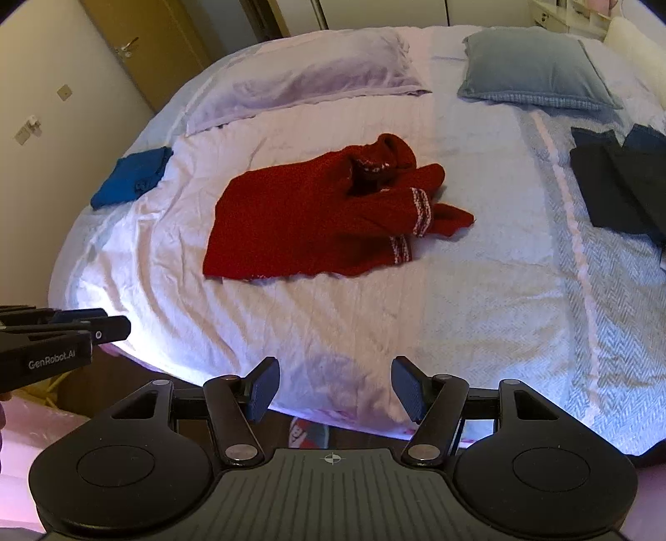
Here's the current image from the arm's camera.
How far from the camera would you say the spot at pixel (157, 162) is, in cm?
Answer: ~82.5 cm
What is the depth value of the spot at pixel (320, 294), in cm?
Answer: ~47.5 cm
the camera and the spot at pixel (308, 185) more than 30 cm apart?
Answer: Yes
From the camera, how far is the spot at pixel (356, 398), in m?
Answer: ~0.400 m
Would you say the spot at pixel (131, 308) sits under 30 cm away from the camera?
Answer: No
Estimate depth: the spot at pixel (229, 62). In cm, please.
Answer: ~111.4 cm
